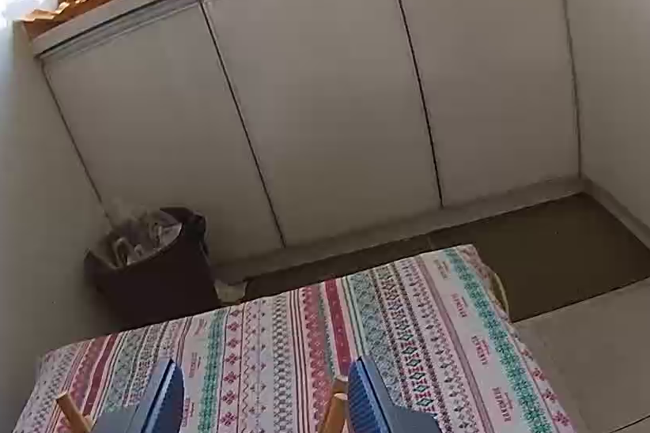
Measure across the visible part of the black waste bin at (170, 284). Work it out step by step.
Physical size ≈ 26.8 cm
Edge pixels: (89, 280), (207, 254)
Size in the image = √((207 − 89)² + (280 − 254)²) = 121 px
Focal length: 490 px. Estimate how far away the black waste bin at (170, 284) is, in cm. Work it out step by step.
Depth = focal length × physical size ÷ size in the image = 490 × 26.8 ÷ 121 = 108.5 cm
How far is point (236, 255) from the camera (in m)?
1.26
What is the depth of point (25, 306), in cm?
81.1
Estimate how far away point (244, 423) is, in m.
0.48
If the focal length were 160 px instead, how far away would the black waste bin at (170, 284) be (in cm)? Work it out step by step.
Depth = focal length × physical size ÷ size in the image = 160 × 26.8 ÷ 121 = 35.4 cm
